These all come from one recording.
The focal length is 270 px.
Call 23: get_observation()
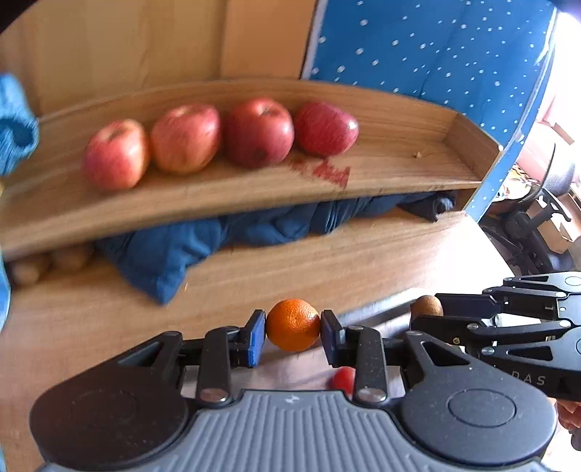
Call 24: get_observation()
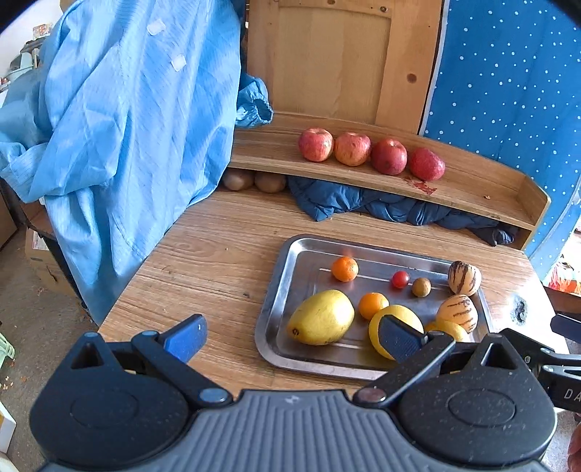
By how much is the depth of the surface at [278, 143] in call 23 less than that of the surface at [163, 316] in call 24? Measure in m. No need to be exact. 0.06 meters
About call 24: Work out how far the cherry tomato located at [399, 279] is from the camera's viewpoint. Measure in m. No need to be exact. 0.33 meters
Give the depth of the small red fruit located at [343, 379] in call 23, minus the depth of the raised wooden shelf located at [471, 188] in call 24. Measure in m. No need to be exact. -0.26 meters
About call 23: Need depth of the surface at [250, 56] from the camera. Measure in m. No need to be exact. 0.22 meters
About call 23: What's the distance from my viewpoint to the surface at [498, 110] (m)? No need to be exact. 0.32 meters
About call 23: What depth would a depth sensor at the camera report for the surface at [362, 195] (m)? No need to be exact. 0.27 meters
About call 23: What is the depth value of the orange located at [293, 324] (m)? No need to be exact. 0.14 meters
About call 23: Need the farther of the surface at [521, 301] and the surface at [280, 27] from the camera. the surface at [280, 27]
